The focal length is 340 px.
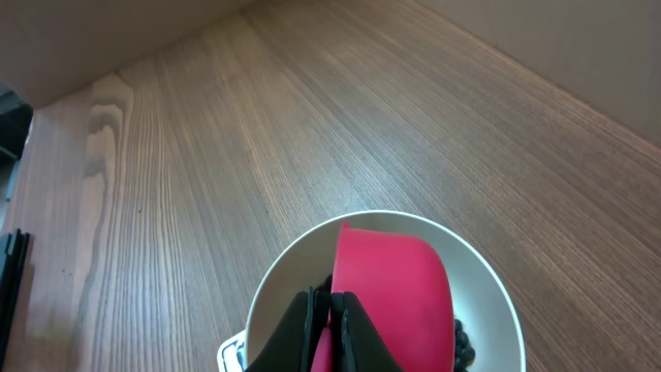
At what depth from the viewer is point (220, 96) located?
0.575 m

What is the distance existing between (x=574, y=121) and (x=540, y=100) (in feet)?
0.151

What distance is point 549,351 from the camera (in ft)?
0.842

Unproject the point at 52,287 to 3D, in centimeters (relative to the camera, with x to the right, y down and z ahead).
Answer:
(-35.3, 13.1, 42.5)

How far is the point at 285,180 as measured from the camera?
0.427 metres

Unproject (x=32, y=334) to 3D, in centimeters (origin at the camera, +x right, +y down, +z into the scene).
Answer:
(-34.7, 17.6, 39.2)

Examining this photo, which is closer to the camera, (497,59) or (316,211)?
(316,211)

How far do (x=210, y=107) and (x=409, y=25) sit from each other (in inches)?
14.16

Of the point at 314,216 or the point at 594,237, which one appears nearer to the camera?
the point at 594,237

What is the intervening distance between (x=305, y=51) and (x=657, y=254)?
0.531 m

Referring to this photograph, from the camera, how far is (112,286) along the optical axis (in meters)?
0.401

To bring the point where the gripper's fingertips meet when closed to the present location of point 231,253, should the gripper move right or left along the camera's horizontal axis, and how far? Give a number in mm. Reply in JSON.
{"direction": "left", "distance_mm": 109}

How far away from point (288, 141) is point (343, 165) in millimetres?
96

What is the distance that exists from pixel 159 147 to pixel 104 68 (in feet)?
1.165

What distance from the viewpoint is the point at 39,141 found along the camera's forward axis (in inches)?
25.82

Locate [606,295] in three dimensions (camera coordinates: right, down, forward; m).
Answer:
(0.226, 0.089, 0.268)

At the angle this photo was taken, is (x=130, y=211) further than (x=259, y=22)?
No

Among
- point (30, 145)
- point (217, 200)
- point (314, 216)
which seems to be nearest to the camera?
point (314, 216)

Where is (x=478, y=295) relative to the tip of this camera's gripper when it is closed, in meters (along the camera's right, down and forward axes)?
(0.099, 0.037, 0.122)

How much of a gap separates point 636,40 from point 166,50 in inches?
30.99

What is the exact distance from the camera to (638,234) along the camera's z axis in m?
0.287

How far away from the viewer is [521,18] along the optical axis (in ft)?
1.329

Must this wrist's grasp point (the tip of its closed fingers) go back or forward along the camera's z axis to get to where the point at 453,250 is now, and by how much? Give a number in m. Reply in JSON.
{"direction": "forward", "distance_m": 0.132}

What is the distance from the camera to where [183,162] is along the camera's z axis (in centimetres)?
49.8

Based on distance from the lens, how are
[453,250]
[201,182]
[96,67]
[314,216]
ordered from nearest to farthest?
1. [453,250]
2. [314,216]
3. [201,182]
4. [96,67]

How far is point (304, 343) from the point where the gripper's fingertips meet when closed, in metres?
0.026

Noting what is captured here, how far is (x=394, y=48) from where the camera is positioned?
528mm
